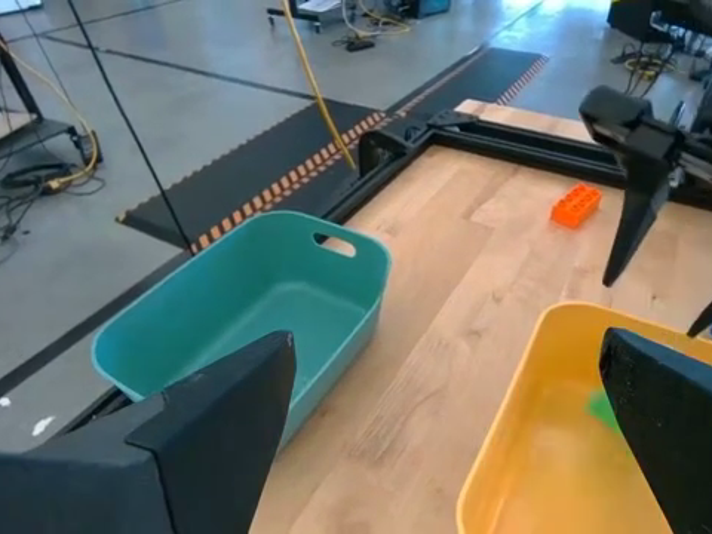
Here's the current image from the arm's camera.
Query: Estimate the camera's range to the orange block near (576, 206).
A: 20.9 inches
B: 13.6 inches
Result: A
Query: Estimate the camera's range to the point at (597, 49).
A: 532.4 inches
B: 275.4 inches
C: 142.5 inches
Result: C
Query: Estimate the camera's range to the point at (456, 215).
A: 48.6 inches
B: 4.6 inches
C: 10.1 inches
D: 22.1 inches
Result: D
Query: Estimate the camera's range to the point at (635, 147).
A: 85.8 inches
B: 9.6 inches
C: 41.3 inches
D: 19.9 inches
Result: B
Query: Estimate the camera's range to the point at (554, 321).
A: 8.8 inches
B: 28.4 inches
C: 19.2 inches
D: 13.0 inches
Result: D
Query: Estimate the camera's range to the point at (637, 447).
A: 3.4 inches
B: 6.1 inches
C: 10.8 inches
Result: A
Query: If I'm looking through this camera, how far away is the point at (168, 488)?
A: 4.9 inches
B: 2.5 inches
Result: B
